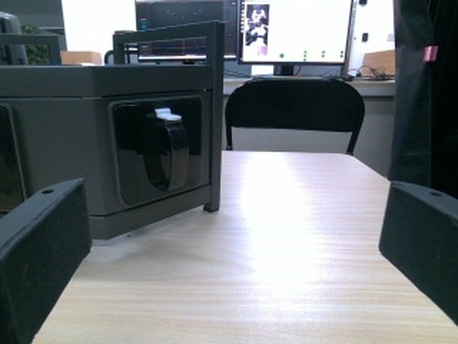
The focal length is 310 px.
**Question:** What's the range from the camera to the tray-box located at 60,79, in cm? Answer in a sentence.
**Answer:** In camera coordinates, the tray-box located at 60,79 has a depth of 15.6 cm.

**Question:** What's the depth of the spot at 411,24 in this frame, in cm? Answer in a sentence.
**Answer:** The estimated depth of the spot at 411,24 from the camera is 125.6 cm.

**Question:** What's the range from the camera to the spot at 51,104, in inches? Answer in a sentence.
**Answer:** Seen from the camera, the spot at 51,104 lies at a depth of 6.3 in.

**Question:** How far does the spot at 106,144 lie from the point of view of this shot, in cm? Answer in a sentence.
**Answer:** The spot at 106,144 has a depth from the camera of 16.7 cm.

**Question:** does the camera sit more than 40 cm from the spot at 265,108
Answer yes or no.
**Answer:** Yes

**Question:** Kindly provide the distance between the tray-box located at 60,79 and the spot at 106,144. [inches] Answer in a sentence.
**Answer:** A straight line from the tray-box located at 60,79 to the spot at 106,144 would be 1.6 in long.

